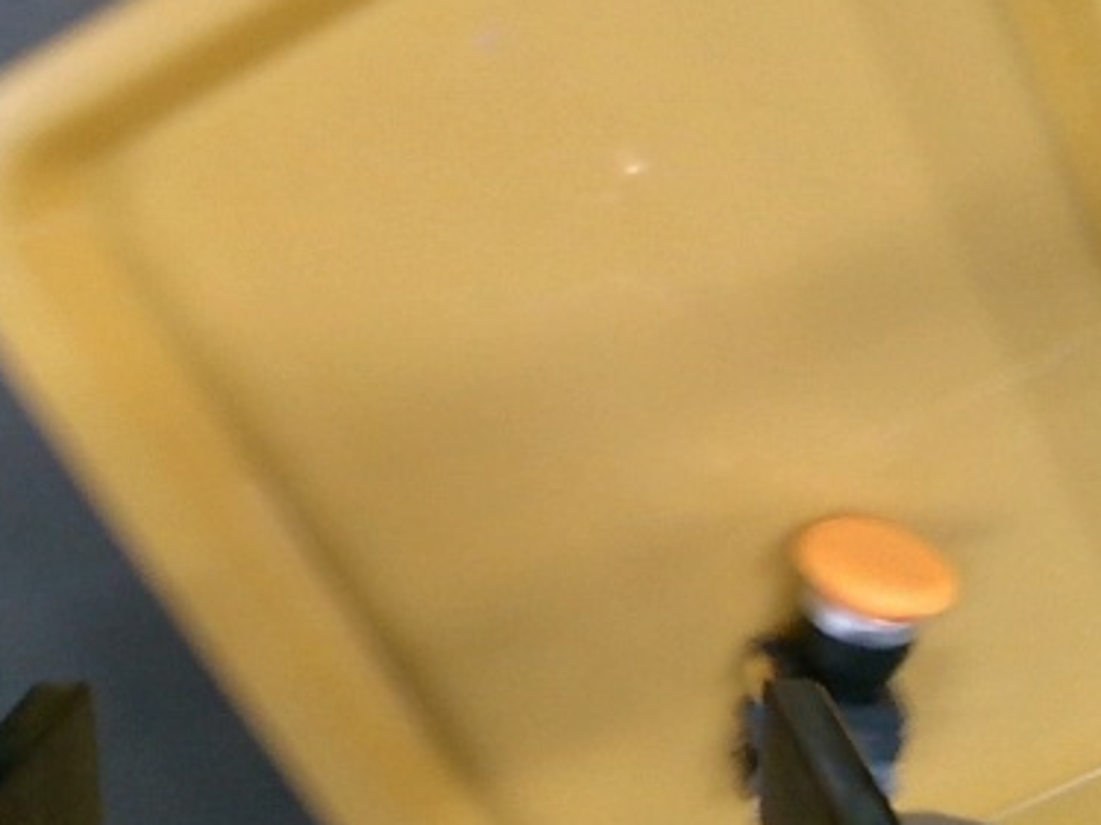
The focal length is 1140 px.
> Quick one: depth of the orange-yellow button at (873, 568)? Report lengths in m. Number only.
0.281
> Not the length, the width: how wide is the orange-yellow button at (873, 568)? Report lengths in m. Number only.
0.039
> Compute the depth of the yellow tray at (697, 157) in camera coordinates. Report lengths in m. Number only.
0.275
